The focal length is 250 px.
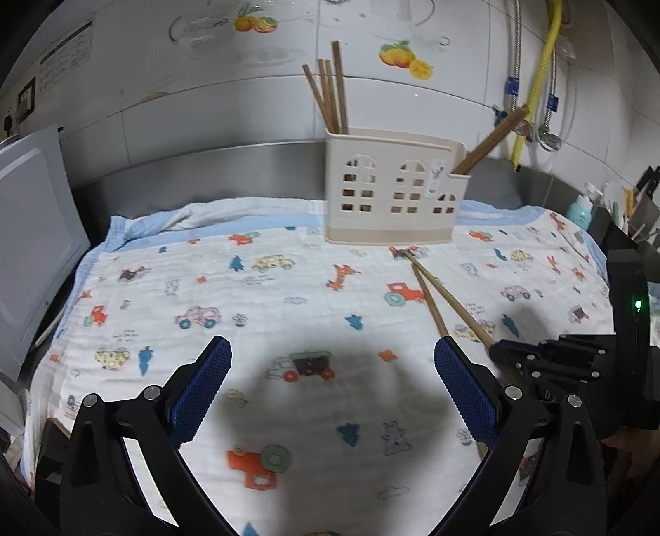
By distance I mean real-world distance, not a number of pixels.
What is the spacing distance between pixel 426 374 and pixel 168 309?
0.859 feet

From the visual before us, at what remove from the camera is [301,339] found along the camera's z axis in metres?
0.22

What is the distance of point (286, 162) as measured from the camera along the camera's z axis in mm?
360

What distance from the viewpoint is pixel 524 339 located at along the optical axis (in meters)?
0.21

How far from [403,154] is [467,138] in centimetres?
27.1

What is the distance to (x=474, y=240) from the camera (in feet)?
1.19

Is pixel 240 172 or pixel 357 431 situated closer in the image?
pixel 357 431

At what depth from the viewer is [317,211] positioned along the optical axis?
0.39 metres

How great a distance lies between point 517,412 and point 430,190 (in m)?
0.29

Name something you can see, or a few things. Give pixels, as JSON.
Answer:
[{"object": "white appliance", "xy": [29, 248]}, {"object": "yellow hose", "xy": [540, 70]}]

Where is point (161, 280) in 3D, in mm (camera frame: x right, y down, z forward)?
(-210, 18, 261)

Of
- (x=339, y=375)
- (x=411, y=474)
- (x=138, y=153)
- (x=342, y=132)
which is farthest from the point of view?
(x=138, y=153)

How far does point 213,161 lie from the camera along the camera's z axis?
0.33m

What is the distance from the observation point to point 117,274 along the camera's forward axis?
0.26 metres

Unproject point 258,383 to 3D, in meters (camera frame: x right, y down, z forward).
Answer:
(-0.058, 0.092, 0.180)

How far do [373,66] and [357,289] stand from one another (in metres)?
0.35

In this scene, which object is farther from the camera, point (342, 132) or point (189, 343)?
point (342, 132)

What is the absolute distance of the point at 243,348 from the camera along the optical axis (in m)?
0.20
